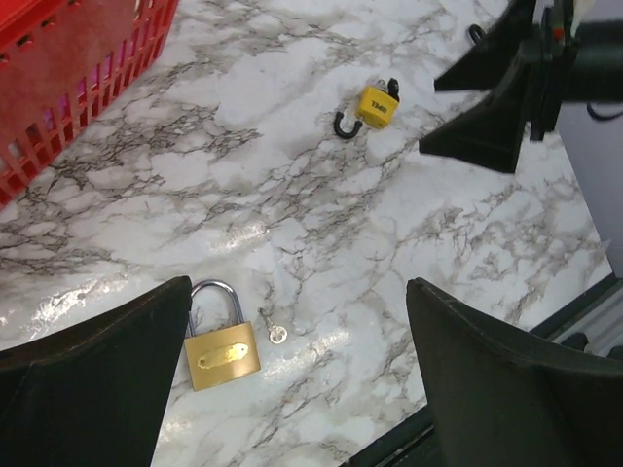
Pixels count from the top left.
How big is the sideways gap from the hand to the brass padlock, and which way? Left: 0.083 metres.
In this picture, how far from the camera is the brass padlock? 0.366 metres.
